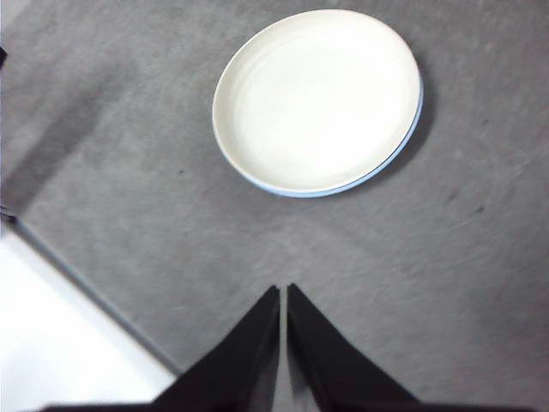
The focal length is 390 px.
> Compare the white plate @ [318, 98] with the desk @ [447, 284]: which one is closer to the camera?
Should be the desk.
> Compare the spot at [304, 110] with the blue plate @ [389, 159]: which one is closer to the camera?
Should be the blue plate @ [389, 159].
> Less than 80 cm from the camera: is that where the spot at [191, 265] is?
yes
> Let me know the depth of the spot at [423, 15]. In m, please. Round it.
Approximately 0.42 m.
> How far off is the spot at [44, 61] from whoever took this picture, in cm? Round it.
The depth is 58 cm.
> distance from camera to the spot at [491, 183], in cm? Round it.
33 cm, roughly.
